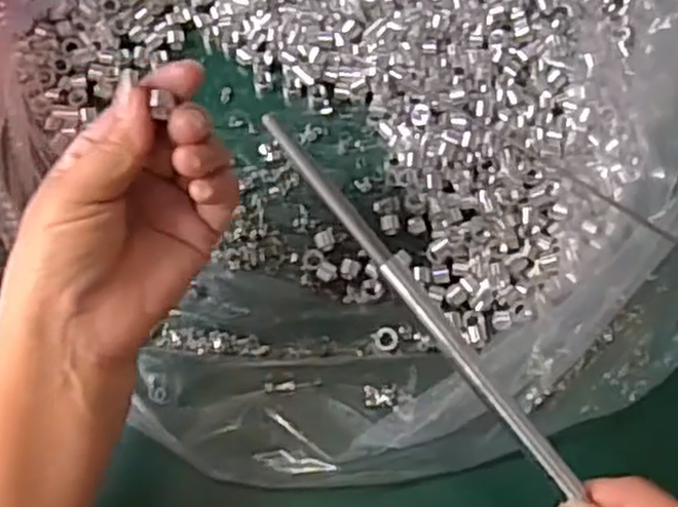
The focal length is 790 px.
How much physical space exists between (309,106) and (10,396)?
0.816 ft

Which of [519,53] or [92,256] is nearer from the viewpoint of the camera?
[92,256]

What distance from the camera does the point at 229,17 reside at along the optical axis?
50.4 cm

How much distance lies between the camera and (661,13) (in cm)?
47.2

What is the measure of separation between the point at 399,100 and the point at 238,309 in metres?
0.161

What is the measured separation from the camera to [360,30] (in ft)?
1.614

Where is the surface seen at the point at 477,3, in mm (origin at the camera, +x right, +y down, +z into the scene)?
(89, -160, 487)

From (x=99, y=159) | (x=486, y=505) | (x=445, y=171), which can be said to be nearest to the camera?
(x=99, y=159)

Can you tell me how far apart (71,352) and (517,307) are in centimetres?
23.3

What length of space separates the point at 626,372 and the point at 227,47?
0.308m

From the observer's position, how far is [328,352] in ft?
1.441

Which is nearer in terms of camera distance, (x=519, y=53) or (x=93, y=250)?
(x=93, y=250)

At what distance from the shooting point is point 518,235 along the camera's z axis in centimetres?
45.1

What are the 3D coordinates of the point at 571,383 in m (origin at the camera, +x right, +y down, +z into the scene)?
(0.127, 0.069, 0.438)

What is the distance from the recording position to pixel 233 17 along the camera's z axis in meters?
0.503

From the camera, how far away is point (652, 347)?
424mm

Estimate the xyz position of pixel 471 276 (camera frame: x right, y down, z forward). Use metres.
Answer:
(0.074, 0.012, 0.445)

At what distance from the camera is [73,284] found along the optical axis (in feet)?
1.087

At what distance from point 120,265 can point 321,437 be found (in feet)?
0.450

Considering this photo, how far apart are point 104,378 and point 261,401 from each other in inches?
3.91

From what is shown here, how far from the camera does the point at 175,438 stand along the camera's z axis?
1.385 feet

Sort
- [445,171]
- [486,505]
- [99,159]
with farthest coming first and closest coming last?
[445,171], [486,505], [99,159]
